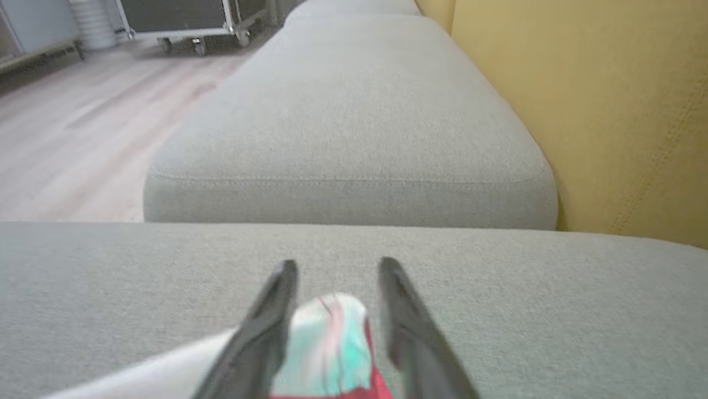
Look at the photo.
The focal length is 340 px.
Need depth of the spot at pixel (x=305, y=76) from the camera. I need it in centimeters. 63.8
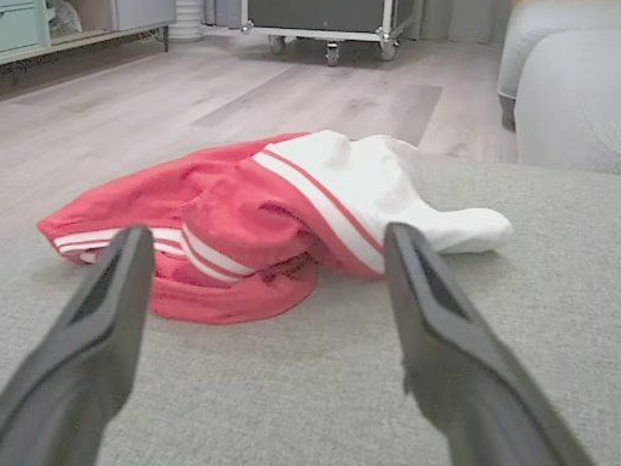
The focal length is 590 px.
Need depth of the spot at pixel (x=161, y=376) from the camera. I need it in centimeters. 26.9
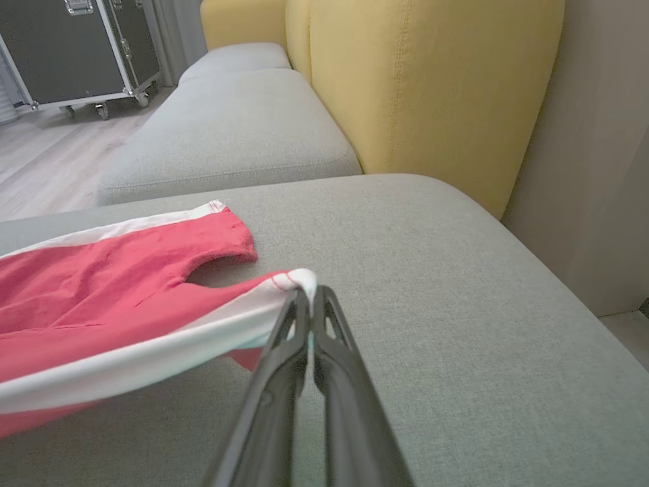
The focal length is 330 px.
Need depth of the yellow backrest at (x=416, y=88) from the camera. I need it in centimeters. 60.1
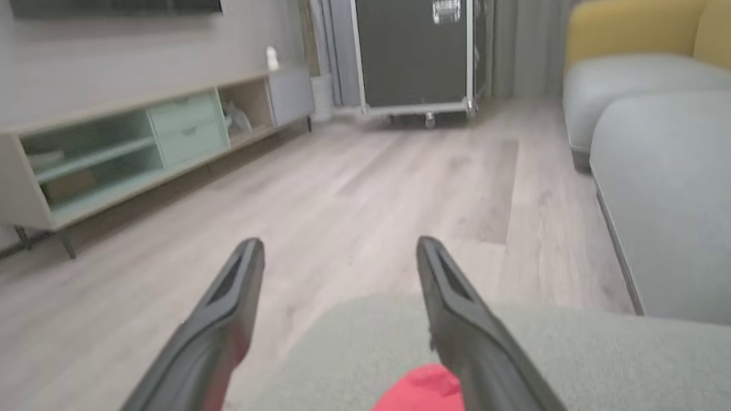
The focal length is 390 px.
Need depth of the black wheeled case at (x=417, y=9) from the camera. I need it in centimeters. 233.7
